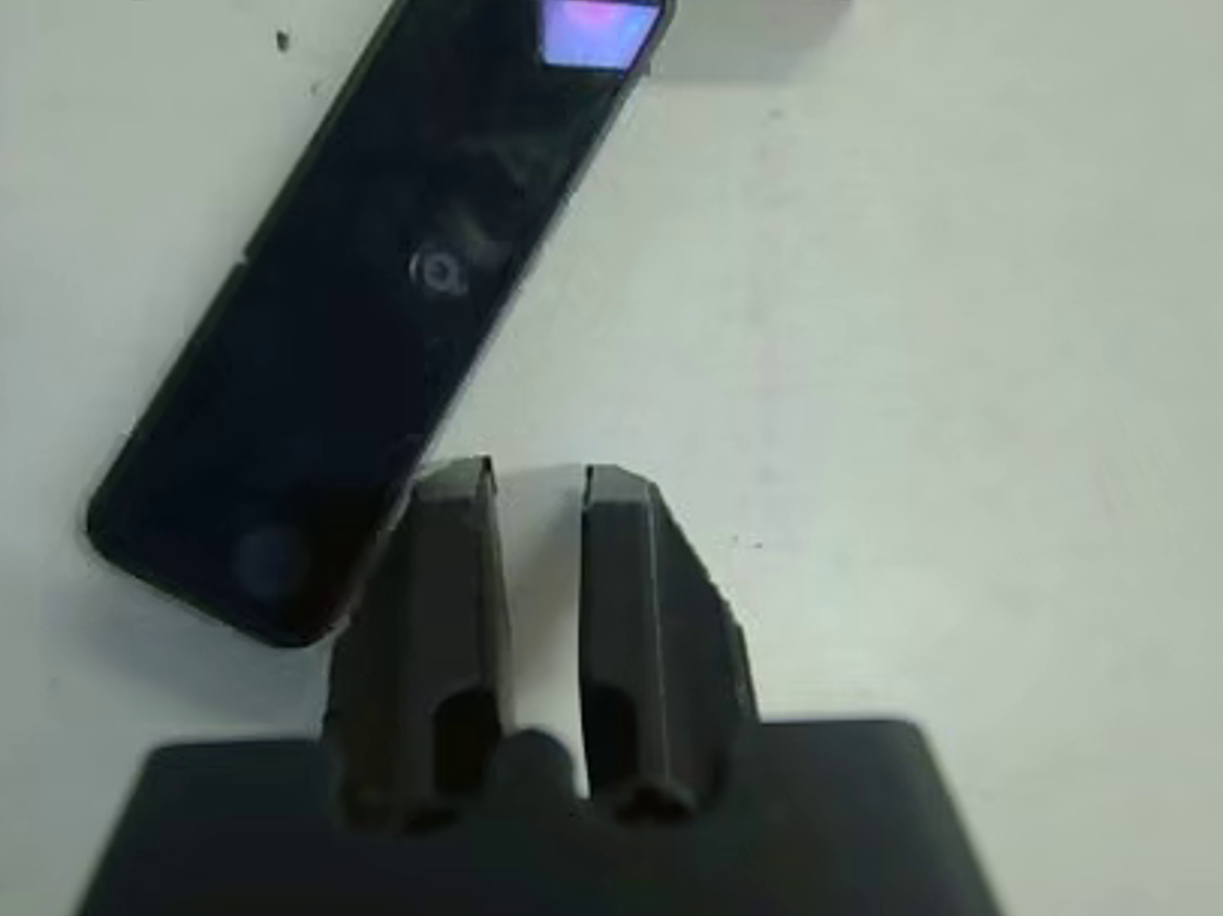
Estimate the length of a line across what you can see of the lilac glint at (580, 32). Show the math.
Physical size ≈ 1.3 cm
Edge pixels: (537, 31), (645, 36)
Size in the image = sqrt((645 - 537)^2 + (36 - 31)^2) = 108 px
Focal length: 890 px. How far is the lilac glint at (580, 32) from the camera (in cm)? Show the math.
Depth = focal length * physical size / size in the image = 890 * 1.3 / 108 = 10.7 cm
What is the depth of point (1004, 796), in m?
0.13
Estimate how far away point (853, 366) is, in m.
0.12
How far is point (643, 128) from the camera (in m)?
0.12
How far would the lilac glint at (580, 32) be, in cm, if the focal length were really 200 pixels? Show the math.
Depth = focal length * physical size / size in the image = 200 * 1.3 / 108 = 2.4 cm
